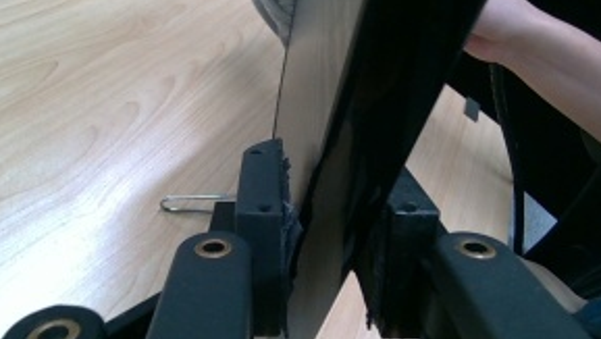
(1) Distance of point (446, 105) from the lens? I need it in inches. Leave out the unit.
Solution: 23
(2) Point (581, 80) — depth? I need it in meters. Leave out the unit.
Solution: 0.42
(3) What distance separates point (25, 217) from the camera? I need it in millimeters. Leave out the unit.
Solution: 253
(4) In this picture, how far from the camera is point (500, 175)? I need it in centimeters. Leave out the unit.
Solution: 55
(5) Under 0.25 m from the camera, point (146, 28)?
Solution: no
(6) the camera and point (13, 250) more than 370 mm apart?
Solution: no
